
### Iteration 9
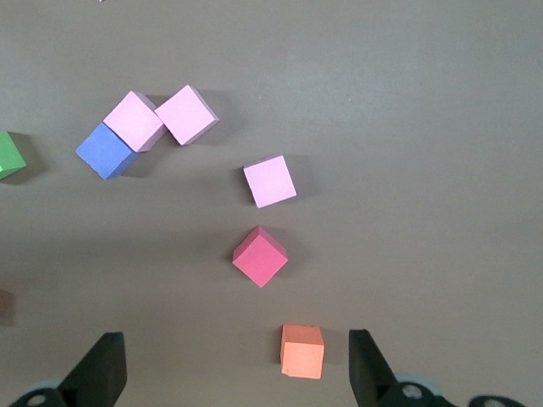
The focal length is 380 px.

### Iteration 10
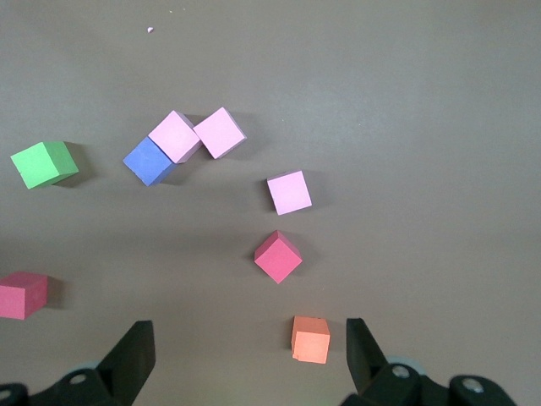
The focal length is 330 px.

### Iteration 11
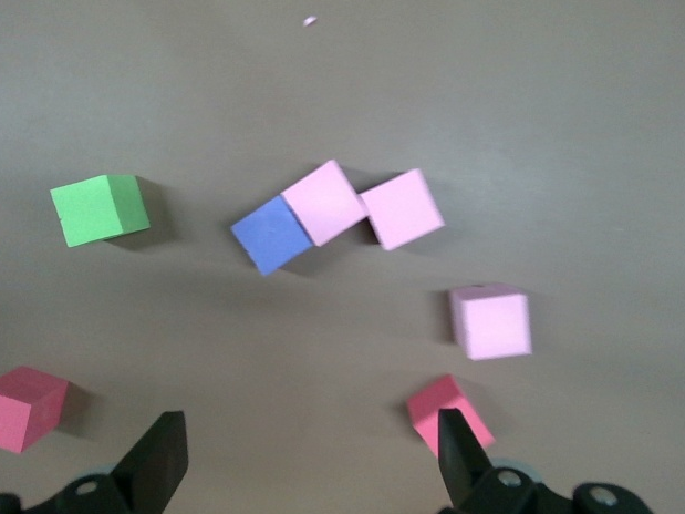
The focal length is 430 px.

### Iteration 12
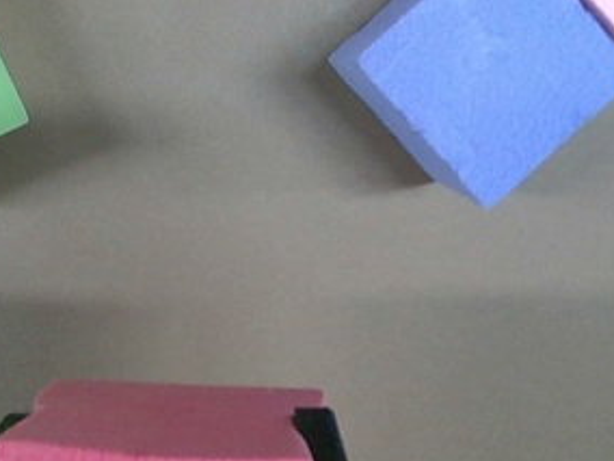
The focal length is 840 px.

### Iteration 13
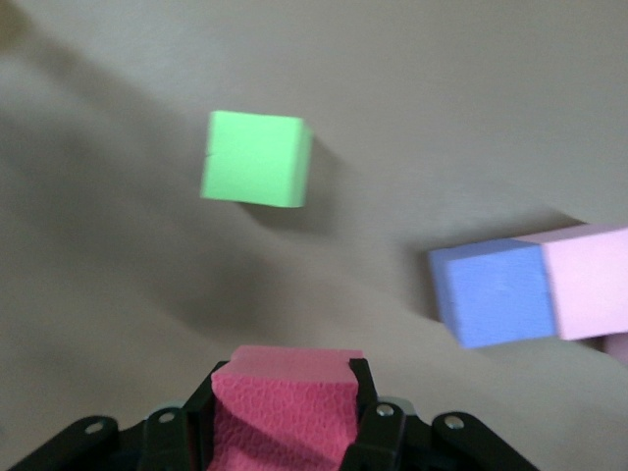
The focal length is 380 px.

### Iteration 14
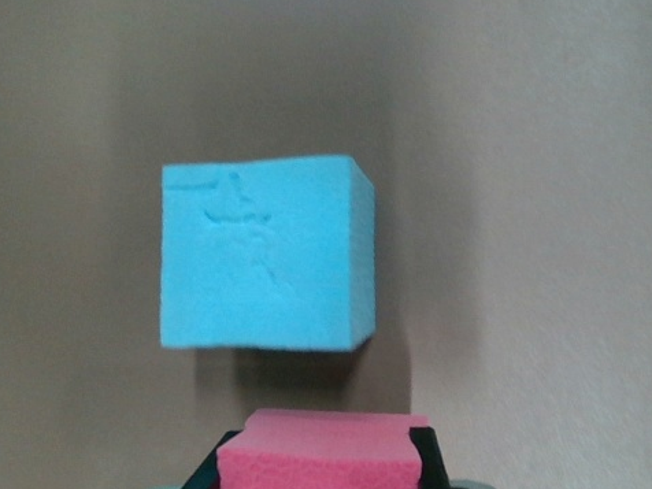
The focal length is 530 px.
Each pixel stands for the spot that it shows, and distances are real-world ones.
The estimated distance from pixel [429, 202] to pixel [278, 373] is 9 cm.
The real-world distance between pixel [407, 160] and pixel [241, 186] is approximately 8 cm.
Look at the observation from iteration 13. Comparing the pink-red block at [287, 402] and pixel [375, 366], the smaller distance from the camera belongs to the pink-red block at [287, 402].
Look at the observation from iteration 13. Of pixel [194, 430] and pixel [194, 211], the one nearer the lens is pixel [194, 430].
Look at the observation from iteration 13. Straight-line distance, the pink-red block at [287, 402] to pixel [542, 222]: 25 cm.
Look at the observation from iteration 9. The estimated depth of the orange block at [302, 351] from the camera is 60 cm.
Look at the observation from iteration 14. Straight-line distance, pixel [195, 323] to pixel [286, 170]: 6 cm.
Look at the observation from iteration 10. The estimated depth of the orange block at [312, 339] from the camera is 59 cm.
